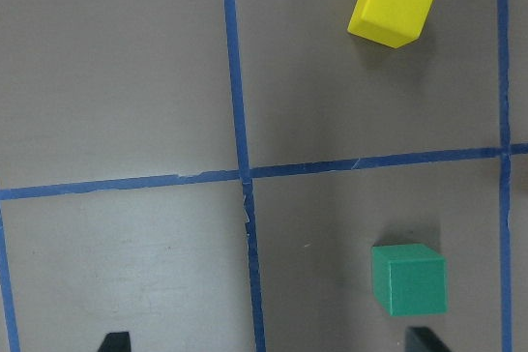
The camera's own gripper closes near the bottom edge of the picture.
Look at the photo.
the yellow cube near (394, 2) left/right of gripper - right
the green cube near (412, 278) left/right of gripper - right
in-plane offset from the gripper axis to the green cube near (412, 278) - right by 13.9 centimeters, down by 5.1 centimeters
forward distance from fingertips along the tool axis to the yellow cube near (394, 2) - 21.3 centimeters
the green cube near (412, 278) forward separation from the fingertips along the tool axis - 21.2 centimeters
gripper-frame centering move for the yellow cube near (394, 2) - right by 11.5 centimeters, up by 17.3 centimeters
